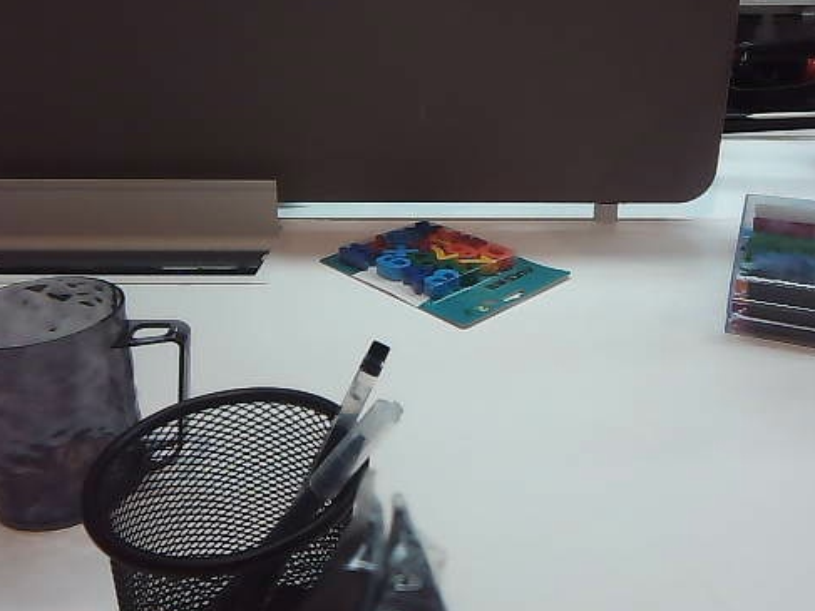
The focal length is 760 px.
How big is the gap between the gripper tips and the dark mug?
About 0.289 m
